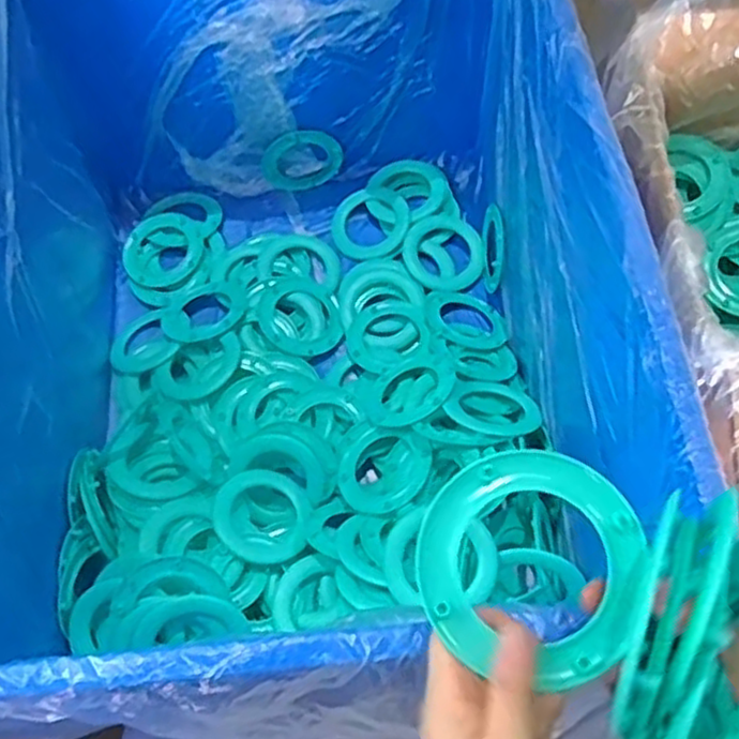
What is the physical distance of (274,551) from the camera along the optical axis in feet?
2.49

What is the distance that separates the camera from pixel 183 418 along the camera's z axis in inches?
33.15

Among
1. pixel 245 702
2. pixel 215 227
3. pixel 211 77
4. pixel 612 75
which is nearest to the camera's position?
pixel 245 702

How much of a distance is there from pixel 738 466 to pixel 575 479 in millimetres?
265

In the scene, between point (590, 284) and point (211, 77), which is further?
point (211, 77)

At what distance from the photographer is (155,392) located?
2.893 ft

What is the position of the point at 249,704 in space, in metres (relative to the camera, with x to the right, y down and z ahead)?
(-0.070, 0.193, 0.433)

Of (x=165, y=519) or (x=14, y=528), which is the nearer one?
(x=14, y=528)

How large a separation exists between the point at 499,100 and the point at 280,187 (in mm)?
333

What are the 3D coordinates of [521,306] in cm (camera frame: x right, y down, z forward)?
(17.3, -7.2, 86.3)

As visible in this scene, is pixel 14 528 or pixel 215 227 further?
pixel 215 227

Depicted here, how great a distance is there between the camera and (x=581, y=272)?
2.108 feet

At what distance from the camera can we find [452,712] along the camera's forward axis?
31.8cm

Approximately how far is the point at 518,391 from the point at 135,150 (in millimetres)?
597

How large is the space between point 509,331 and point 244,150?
41.7 centimetres

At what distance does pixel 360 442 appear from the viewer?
813mm

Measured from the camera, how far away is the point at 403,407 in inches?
32.68

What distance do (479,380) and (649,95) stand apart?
327 mm

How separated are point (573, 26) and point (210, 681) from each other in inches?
22.70

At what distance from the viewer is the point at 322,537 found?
0.76 m

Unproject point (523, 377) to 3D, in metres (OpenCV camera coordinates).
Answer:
(0.179, 0.009, 0.877)

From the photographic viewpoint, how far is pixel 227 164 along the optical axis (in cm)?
101.0

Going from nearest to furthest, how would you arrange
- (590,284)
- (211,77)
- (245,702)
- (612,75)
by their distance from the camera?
1. (245,702)
2. (590,284)
3. (612,75)
4. (211,77)
